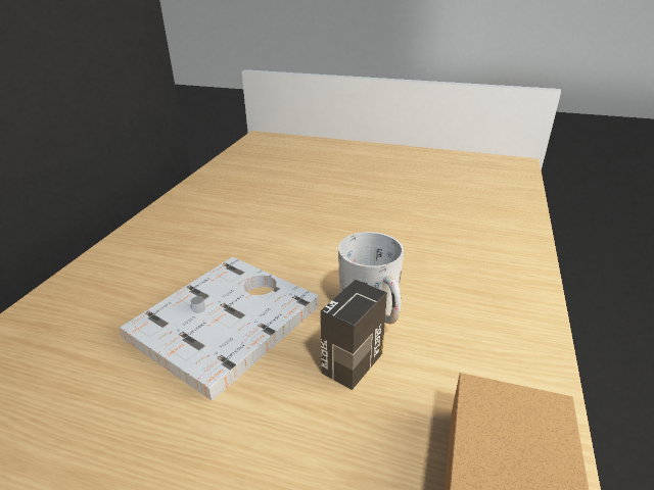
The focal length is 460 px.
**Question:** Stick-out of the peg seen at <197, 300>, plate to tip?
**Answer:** 14 mm

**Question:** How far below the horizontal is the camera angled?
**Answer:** 32 degrees

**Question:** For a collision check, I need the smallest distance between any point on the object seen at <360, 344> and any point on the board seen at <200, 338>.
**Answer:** 71 mm

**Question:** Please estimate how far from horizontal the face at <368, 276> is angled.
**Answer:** 89 degrees

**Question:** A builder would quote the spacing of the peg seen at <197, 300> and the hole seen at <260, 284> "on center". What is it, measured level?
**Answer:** 85 mm

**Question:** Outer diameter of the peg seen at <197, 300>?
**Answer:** 16 mm

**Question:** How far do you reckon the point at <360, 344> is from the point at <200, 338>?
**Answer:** 188 mm

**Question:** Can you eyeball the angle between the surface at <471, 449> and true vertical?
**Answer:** 90 degrees

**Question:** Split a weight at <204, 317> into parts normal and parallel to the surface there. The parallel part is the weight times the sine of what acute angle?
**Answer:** 1 degree

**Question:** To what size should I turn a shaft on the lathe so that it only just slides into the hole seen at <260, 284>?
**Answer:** 43 mm

